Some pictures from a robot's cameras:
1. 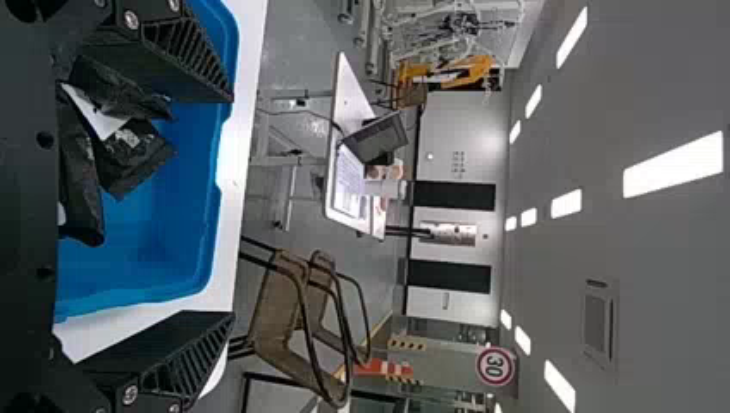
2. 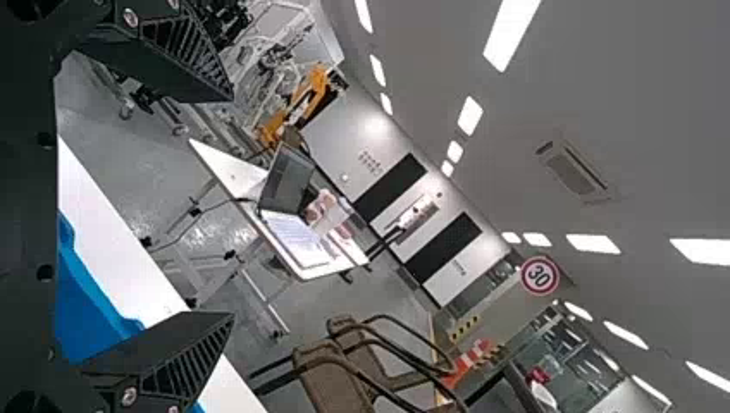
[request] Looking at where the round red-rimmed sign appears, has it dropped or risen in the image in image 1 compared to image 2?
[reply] Dropped
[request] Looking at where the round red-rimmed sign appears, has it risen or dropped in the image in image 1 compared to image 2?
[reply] Dropped
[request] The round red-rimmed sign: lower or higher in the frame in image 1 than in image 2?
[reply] Lower
